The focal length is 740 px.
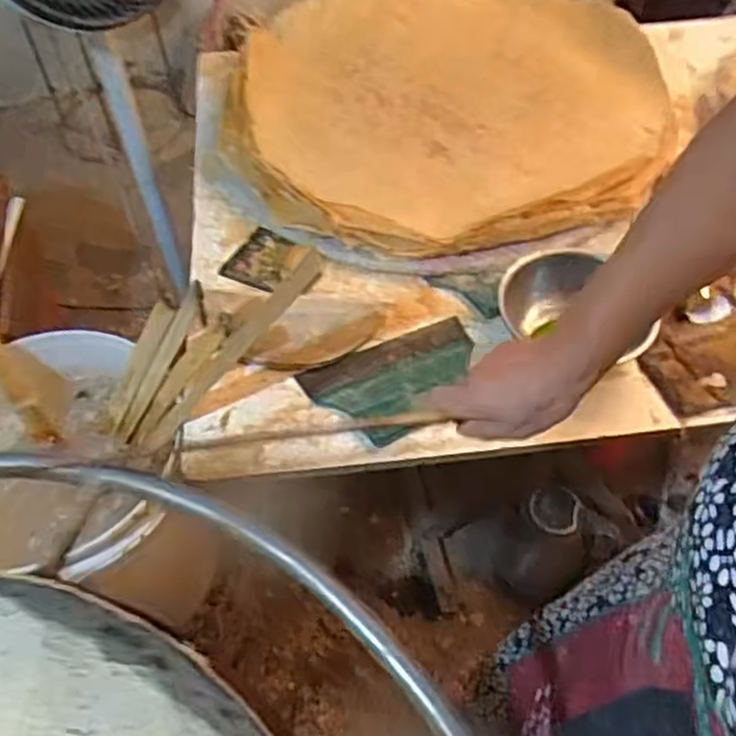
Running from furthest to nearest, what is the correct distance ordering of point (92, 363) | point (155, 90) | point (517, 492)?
point (155, 90), point (517, 492), point (92, 363)

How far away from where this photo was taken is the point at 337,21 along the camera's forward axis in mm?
1133

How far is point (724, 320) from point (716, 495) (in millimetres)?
608

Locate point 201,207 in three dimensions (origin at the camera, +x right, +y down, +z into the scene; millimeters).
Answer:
(-220, -213, 975)

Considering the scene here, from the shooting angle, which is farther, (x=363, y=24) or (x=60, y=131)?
(x=60, y=131)

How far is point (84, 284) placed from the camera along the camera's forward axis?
1812 mm

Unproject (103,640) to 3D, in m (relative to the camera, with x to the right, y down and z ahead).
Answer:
(-0.160, 0.164, 0.463)

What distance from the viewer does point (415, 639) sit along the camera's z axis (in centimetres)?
128.9

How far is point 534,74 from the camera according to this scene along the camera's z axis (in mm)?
1064

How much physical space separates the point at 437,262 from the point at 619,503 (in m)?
0.72

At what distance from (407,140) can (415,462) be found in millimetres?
480

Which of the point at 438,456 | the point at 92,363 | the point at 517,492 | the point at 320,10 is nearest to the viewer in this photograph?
the point at 438,456

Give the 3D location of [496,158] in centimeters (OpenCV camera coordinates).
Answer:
(17.2, -28.0, 97.0)

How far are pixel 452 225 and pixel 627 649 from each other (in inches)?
20.69

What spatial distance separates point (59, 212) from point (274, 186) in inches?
51.02

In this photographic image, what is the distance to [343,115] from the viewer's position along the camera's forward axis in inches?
39.68

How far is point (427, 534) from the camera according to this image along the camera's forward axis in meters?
1.37

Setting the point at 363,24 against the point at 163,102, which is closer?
the point at 363,24

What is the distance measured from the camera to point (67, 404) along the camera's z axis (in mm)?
880

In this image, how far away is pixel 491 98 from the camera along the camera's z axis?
3.433 ft

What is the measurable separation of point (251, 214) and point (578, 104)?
48.4 cm

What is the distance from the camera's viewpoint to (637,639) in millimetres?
474

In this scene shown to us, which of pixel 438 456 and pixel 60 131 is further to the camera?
pixel 60 131
